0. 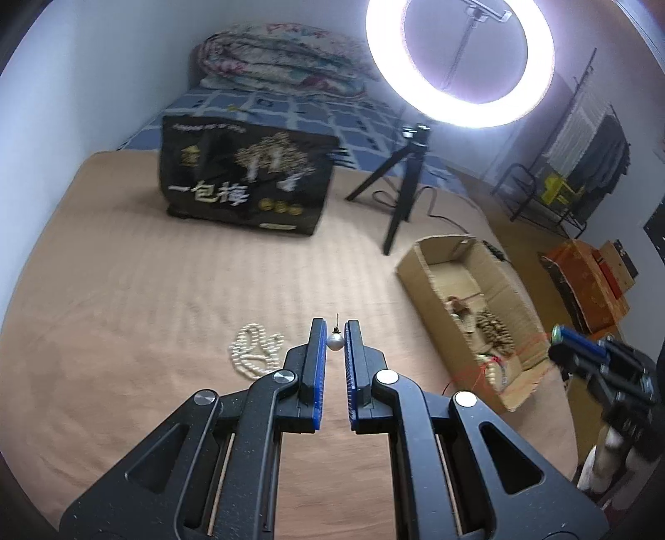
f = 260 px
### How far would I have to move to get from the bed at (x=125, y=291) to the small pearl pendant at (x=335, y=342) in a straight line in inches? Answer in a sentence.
They're about 10.5 inches apart.

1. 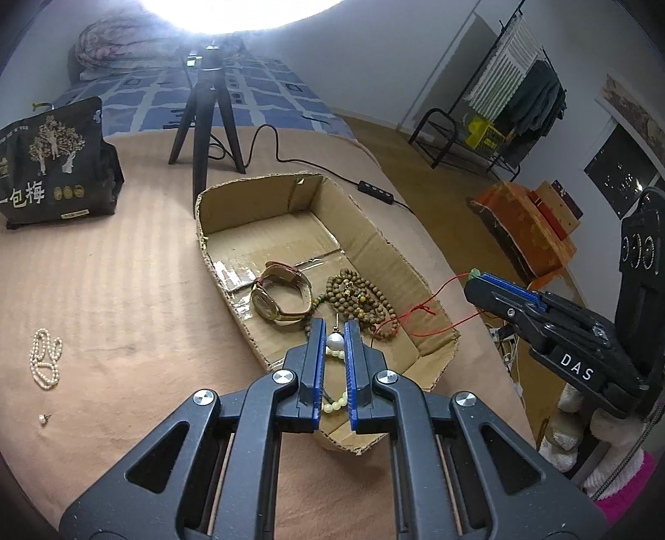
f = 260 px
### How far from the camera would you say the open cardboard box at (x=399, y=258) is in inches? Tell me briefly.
About 10.6 inches.

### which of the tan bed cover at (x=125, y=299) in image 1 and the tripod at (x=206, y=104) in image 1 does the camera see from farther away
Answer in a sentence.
That's the tripod.

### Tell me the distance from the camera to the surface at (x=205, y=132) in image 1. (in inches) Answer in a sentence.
I'd estimate 9.2 inches.

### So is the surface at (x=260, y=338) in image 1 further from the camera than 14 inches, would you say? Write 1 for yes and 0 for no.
0

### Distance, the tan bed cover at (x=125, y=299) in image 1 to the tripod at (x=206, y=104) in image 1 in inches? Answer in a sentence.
It comes to 8.6 inches.

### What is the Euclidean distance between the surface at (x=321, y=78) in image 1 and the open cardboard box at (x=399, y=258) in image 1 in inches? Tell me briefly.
approx 62.2 inches

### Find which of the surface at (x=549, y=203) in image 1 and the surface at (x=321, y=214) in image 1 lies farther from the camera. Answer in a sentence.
That would be the surface at (x=549, y=203) in image 1.

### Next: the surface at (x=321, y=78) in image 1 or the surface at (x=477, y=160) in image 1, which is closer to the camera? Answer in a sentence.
The surface at (x=321, y=78) in image 1 is nearer.

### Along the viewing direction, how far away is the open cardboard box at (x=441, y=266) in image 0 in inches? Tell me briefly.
Somewhere near 16.0 inches.

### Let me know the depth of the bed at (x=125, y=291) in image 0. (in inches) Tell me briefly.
Roughly 8.9 inches from the viewpoint.

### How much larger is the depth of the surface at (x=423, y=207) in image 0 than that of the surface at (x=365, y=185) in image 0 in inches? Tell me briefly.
4.0 inches farther.

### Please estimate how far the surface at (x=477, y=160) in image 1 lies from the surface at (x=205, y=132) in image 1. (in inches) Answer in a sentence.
My estimate is 115.6 inches.

